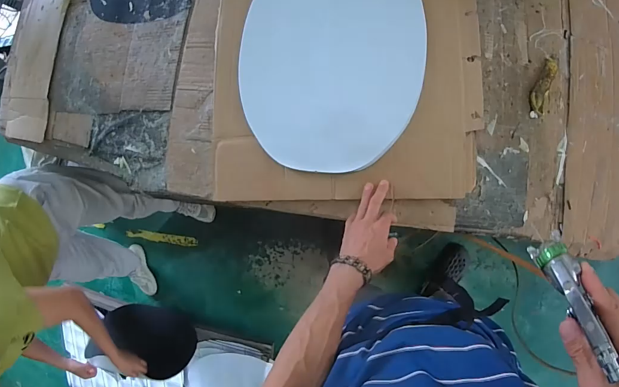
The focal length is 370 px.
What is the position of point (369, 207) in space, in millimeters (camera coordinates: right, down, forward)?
(101, 24, 616)

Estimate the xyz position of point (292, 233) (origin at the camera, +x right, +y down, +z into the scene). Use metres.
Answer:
(-0.067, 0.159, 1.471)

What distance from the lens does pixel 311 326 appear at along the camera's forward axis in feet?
1.52

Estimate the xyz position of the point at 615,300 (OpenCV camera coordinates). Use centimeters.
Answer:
(23.8, 8.5, 20.5)

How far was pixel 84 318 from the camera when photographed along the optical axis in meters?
0.71

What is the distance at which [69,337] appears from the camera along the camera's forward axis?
156.1 centimetres

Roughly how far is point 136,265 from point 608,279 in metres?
2.20

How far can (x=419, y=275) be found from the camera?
133.3 cm

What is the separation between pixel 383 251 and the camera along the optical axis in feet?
1.85

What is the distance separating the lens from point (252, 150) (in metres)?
0.69

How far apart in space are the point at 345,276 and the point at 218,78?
460 mm

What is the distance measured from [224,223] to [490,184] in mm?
1127

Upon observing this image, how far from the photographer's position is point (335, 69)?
2.095 feet

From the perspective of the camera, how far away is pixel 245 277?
152.0cm

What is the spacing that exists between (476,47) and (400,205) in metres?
0.34

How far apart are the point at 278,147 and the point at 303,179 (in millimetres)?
75

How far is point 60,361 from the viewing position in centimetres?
97.7

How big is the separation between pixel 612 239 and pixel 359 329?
629mm

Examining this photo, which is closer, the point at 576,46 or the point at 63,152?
the point at 576,46
